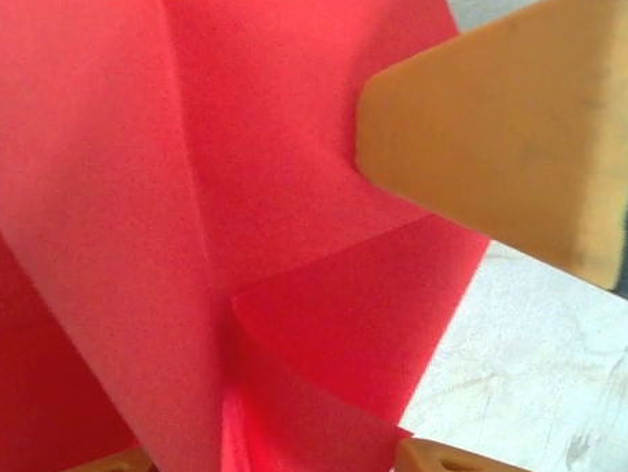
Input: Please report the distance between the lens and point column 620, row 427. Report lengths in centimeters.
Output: 29.3 cm.
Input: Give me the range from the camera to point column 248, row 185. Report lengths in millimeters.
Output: 97 mm.
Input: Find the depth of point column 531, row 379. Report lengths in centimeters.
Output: 21.6 cm.
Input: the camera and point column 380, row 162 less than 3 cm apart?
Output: No.
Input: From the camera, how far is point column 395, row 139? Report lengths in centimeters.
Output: 7.9 cm.
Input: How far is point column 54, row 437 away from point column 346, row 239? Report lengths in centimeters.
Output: 6.3 cm.
